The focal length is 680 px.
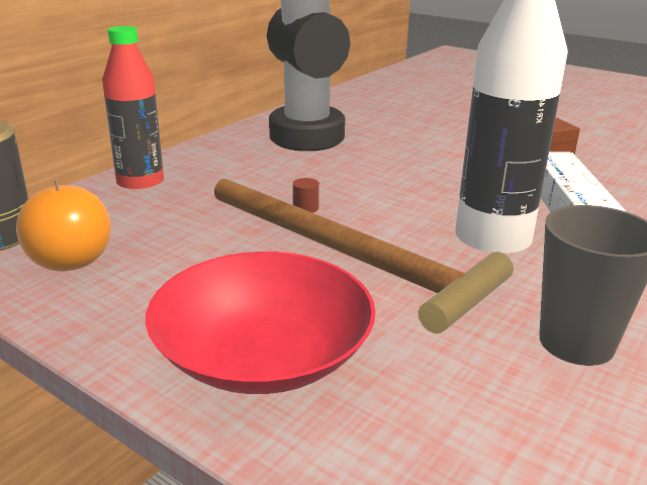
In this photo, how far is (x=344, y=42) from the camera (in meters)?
0.846

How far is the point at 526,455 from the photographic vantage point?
0.430m

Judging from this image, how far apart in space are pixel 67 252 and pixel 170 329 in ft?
0.473

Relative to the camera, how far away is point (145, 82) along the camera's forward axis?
0.728 metres

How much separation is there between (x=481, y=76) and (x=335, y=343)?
0.273m

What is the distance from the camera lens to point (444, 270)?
0.579 m

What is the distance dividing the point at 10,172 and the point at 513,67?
1.503 feet

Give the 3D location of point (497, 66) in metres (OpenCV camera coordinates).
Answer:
(0.148, -0.150, 0.583)

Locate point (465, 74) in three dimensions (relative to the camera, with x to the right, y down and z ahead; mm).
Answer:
(257, -305, 1243)

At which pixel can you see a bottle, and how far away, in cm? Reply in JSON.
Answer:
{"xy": [131, 112], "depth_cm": 73.3}

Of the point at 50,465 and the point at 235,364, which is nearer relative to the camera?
the point at 235,364

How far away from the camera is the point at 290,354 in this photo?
0.508m

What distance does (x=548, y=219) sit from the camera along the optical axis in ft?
1.635

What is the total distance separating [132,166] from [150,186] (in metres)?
0.032

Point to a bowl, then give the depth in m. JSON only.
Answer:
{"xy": [260, 320], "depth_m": 0.544}

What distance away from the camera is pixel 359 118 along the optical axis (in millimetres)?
1010

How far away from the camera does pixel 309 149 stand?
88.4 cm

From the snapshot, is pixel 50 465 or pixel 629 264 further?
pixel 50 465

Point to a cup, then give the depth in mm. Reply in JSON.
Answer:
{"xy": [592, 280], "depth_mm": 467}

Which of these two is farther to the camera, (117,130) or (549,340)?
(117,130)
